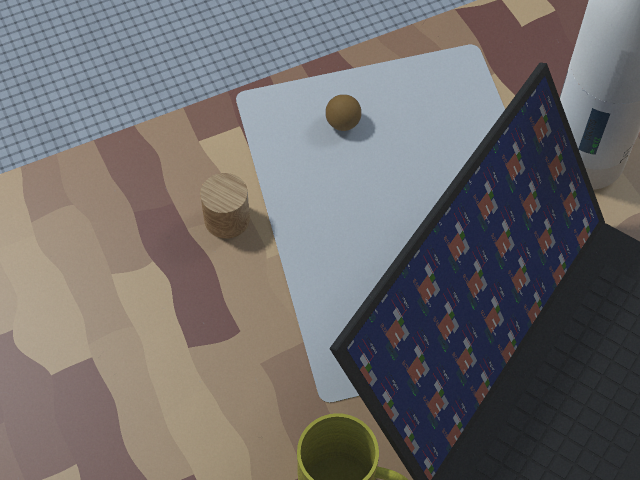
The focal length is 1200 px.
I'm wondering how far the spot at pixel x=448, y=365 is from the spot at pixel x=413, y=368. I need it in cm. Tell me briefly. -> Straight line: 5.2 centimeters.
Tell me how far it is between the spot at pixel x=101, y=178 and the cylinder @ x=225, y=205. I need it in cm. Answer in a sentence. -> They're about 16.3 centimeters apart.
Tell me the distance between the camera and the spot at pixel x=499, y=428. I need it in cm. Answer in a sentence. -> I'd say 113.7 centimeters.
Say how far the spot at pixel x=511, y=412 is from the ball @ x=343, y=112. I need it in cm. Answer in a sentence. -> I'd say 37.0 centimeters.
